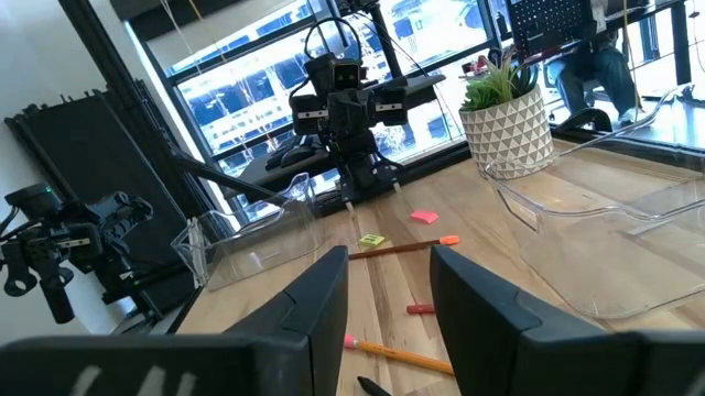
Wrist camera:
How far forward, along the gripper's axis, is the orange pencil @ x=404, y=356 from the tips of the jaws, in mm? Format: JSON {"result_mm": 161}
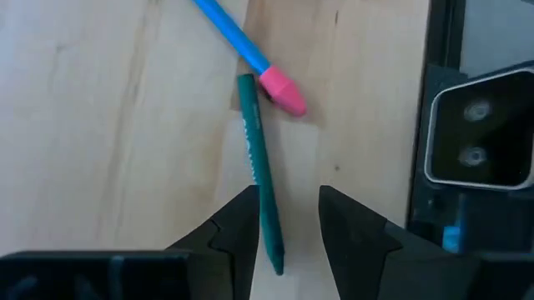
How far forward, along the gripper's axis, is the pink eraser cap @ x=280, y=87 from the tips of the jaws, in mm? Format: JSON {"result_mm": 25}
